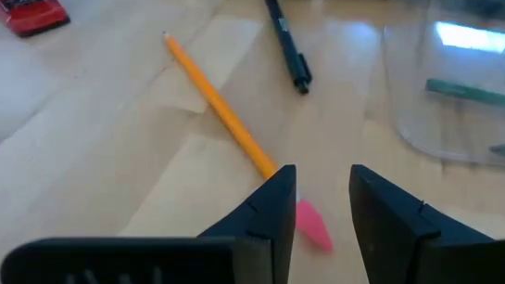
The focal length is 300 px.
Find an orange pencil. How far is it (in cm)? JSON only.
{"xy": [220, 106], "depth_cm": 18.2}
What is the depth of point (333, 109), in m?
0.190
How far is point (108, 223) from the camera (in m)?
0.136
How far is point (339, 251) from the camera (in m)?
0.131
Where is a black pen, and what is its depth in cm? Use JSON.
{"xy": [288, 40], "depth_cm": 22.3}
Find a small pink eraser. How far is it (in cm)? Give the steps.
Pixel: (313, 225)
Endpoints: (304, 235), (322, 219)
Size in pixels = sqrt((322 - 304)**2 + (235 - 219)**2) = 24 px
True size ~ 1.1 cm
Depth = focal length * true size / size in pixels = 300 * 1.1 / 24 = 13.8 cm
